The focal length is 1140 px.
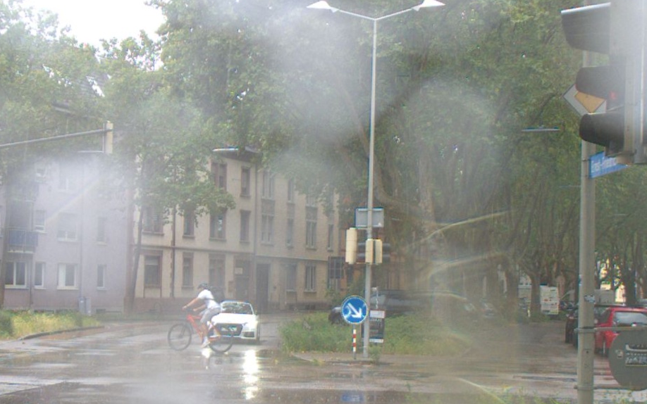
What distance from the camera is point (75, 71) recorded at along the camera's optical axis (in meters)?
53.9

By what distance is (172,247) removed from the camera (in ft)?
249

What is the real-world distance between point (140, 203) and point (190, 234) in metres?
16.0

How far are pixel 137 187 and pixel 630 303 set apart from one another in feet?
206

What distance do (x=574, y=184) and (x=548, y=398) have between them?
499cm

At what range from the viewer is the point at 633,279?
6843mm

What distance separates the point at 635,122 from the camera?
683 centimetres

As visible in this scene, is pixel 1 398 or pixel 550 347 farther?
pixel 1 398

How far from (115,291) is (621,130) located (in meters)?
65.2

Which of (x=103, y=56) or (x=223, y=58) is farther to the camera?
(x=103, y=56)

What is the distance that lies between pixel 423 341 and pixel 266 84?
8.46 metres

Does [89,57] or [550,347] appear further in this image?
[89,57]

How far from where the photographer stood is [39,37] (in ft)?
177

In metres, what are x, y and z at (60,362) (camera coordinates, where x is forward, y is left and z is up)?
(28.88, 6.80, -3.97)

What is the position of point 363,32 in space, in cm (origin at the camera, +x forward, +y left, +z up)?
(3592, -120, 501)

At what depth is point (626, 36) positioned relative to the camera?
271 inches

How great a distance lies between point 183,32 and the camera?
1336 inches

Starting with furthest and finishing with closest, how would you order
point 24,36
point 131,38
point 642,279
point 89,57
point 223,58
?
point 131,38 > point 89,57 > point 24,36 > point 223,58 > point 642,279

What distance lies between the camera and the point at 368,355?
29.2m

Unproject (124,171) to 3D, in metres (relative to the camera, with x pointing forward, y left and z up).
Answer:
(62.27, 10.98, 1.63)

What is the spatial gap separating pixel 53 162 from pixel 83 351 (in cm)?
3008

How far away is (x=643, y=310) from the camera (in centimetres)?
679

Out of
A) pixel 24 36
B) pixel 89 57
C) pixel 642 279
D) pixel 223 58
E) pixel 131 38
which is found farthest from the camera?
pixel 131 38
